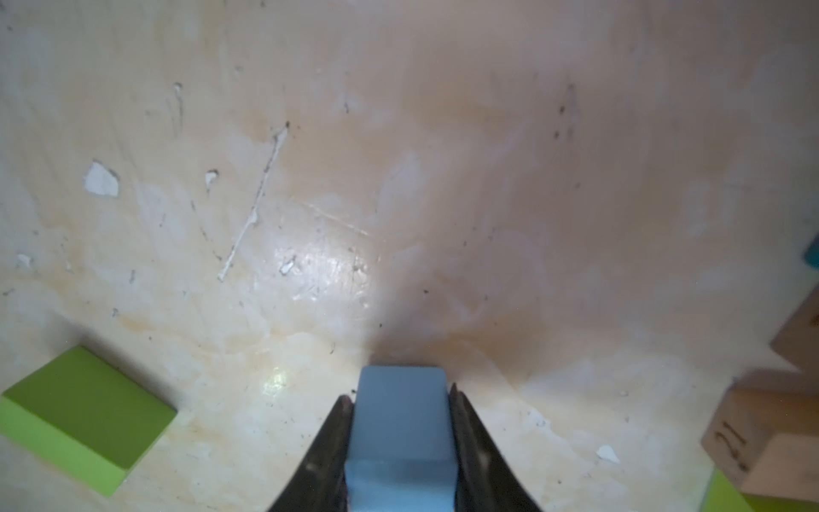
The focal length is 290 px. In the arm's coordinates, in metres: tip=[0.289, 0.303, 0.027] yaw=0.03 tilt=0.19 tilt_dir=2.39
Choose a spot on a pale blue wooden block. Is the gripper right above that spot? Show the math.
Pale blue wooden block: at (401, 430)
Spot straight below the gripper: (403, 412)
Offset right in the image ≈ 0.001 m
Offset up in the image ≈ 0.008 m (measured in the arm's xy plane; from this camera angle, the point appears below the landing spot)
Image right, in the arm's axes = (cos(yaw), sin(yaw)) = (cos(0.03), sin(0.03)) = (1.000, 0.030)
Image up, in the arm's axes = (-sin(yaw), cos(yaw)) = (-0.030, 1.000)
Move = offset right · image right + offset up · image up = 0.001 · (1.000, 0.030) + 0.008 · (-0.030, 1.000) = (0.001, 0.008) m
Target = tip + move = (0.289, 0.303) + (0.001, 0.008) = (0.290, 0.311) m
Length of the move = √(0.001² + 0.008²) = 0.008 m
Lined up (within 0.02 m)? 0.008 < 0.02, so yes
